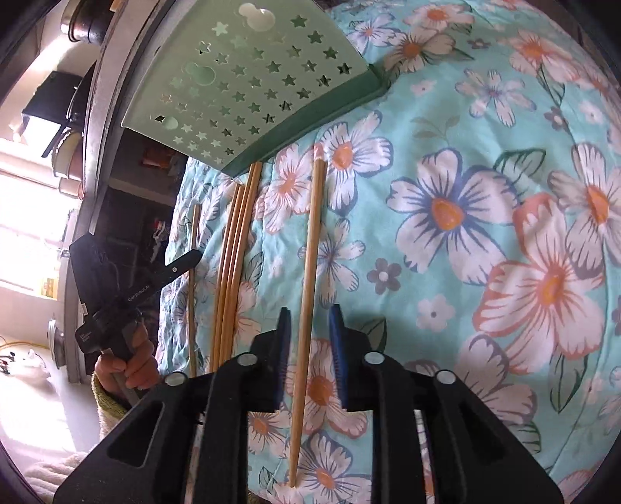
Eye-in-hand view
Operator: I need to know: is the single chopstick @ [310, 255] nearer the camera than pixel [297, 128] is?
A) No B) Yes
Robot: B
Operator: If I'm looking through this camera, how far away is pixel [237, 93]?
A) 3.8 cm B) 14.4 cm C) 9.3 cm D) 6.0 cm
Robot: B
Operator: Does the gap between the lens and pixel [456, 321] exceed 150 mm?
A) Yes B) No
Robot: B
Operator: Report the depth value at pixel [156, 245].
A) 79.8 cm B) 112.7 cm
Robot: B
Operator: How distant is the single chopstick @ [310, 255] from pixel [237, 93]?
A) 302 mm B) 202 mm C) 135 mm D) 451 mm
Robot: C
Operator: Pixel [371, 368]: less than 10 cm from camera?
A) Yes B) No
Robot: A
